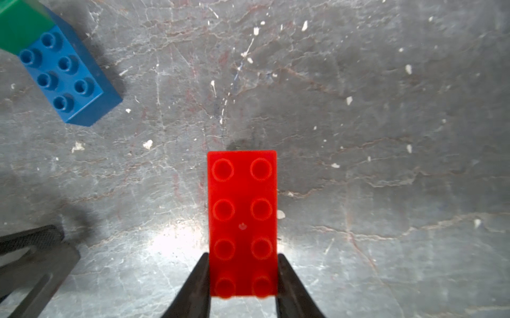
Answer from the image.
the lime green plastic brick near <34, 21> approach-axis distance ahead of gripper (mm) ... 61
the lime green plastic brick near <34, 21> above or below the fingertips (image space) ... above
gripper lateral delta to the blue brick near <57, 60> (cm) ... left: 12
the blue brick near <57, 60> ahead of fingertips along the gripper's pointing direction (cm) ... 6
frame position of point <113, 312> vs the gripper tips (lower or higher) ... lower
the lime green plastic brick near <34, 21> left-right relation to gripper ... left
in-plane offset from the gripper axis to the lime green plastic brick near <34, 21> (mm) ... left: 123 and up: 109
